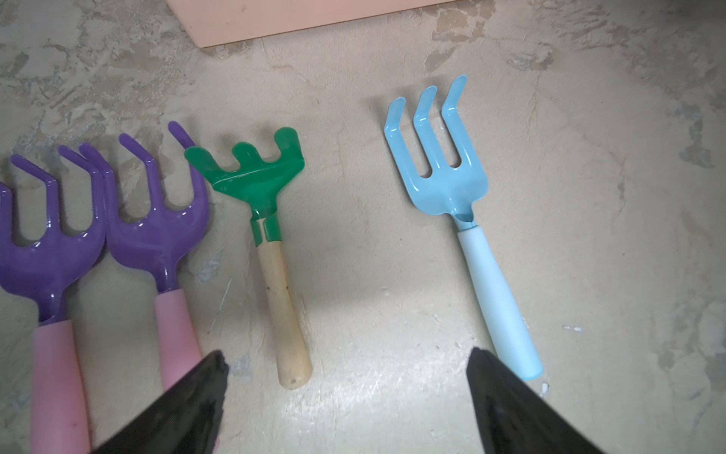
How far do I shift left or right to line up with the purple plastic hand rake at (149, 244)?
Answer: I'd say 14.2 cm left.
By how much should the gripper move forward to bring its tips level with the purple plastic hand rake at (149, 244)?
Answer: 9.0 cm in the pointing direction.
